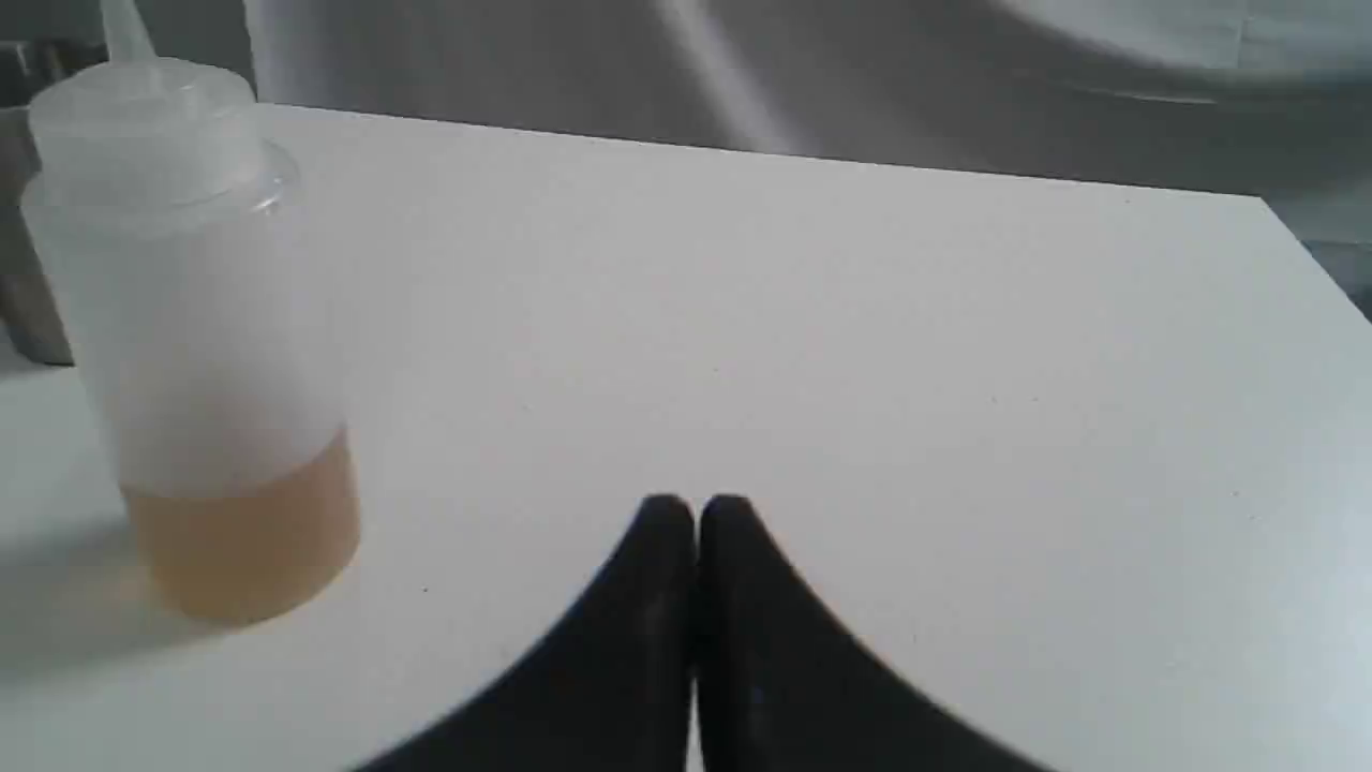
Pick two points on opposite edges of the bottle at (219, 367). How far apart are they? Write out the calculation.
True size ~ 17.9 cm
Endpoints: (111, 58), (302, 602)
Apparent size = sqrt((302 - 111)**2 + (602 - 58)**2) = 577 px
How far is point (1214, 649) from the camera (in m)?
0.338
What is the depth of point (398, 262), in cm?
52.7
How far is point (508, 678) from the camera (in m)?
0.075
